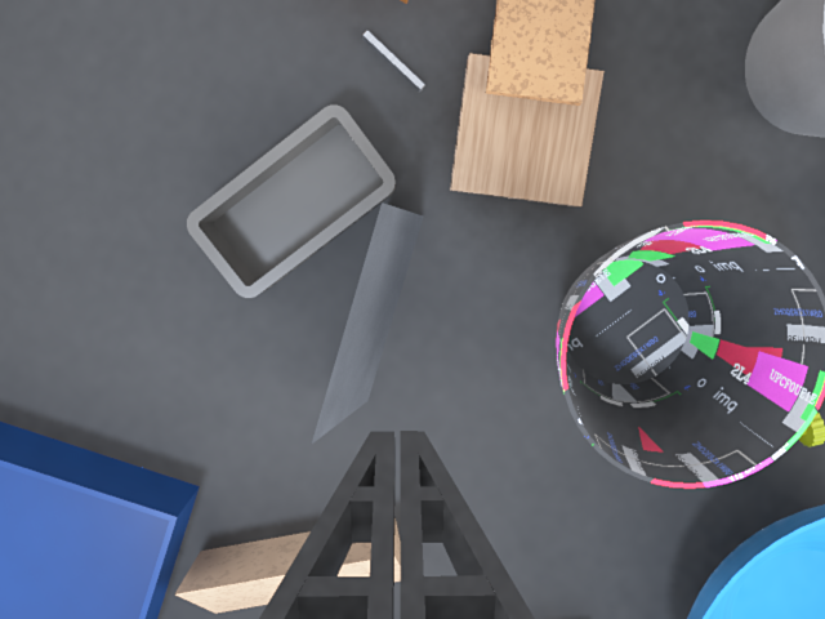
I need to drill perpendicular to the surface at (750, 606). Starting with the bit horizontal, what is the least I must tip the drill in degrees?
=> Approximately 90 degrees
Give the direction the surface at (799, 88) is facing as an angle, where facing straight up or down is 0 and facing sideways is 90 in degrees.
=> Approximately 80 degrees
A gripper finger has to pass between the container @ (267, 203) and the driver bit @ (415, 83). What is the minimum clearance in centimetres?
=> Approximately 3 centimeters
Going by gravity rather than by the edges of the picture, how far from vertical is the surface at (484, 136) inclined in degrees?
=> Approximately 90 degrees
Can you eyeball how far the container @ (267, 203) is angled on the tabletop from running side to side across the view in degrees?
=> Approximately 37 degrees
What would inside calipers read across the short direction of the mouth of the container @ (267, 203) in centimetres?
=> Approximately 3 centimeters
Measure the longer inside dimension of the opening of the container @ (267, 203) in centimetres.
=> Approximately 7 centimeters
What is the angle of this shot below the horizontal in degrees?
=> Approximately 82 degrees
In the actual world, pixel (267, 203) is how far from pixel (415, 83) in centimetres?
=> Approximately 8 centimeters
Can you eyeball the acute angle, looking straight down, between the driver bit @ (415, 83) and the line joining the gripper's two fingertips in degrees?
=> Approximately 42 degrees
